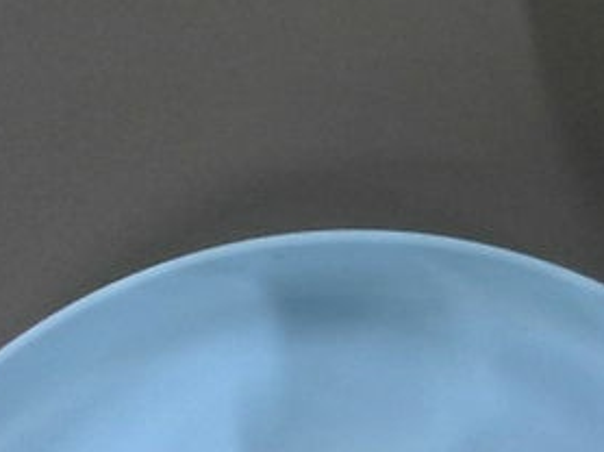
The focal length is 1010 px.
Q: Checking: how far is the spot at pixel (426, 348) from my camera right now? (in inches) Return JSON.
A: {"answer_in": 7.0}
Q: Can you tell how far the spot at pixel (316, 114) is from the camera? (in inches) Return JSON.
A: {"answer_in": 7.0}
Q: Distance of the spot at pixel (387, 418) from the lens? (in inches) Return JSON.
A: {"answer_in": 7.0}
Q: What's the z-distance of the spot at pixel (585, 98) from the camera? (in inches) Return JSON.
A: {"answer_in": 7.0}
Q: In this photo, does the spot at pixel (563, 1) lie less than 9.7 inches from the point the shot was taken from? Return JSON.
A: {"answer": true}
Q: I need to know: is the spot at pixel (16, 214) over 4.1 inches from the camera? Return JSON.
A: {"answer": true}
